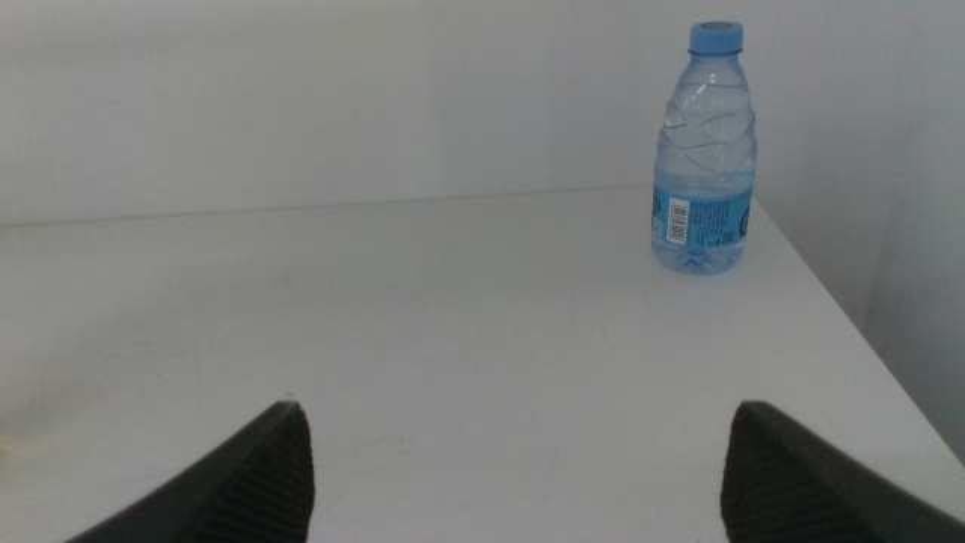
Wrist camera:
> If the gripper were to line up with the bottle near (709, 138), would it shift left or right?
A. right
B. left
A
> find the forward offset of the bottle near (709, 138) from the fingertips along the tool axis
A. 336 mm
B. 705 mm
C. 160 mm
A
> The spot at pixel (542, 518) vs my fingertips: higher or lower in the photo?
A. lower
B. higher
A
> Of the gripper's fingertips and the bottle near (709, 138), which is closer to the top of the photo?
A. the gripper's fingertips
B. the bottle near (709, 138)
B
